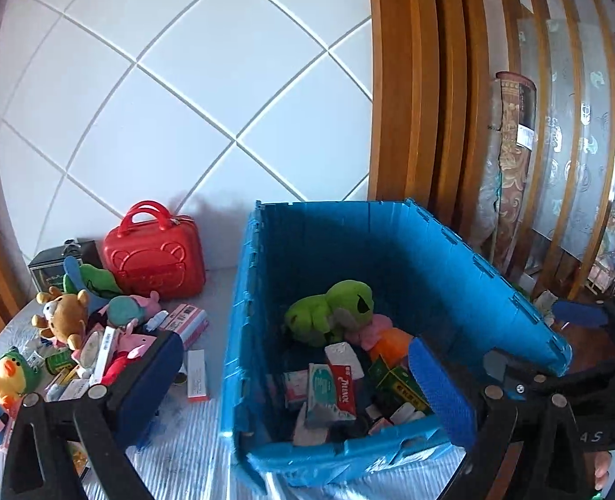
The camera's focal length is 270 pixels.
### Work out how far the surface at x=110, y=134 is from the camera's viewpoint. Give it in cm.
61.2

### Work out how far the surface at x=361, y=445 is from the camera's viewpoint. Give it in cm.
17.3

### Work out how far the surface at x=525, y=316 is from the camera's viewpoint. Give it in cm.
29.1

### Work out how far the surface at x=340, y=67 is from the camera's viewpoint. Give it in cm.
73.0

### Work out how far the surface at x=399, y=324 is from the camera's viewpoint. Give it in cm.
67.2

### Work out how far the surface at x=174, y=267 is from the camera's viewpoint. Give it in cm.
69.2

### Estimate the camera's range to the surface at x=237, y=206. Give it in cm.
85.3

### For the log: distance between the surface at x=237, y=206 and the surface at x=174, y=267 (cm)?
28.6

